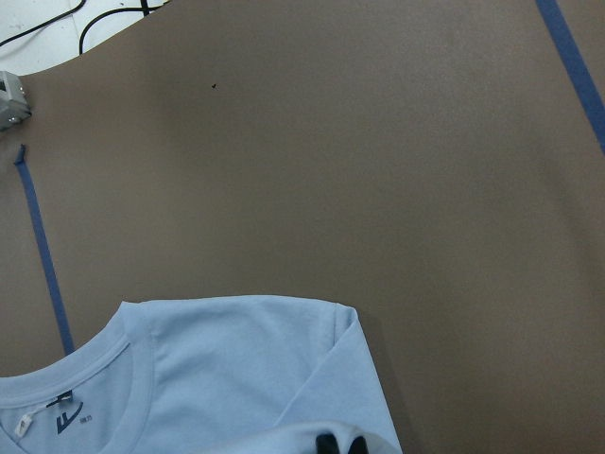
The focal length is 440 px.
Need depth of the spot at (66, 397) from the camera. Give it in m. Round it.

0.34

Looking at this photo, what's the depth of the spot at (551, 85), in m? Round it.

0.26

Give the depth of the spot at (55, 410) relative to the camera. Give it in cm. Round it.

34

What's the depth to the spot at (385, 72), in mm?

285

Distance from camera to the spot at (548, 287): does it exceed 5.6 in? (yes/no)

Yes

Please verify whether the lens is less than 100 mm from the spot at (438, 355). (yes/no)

No

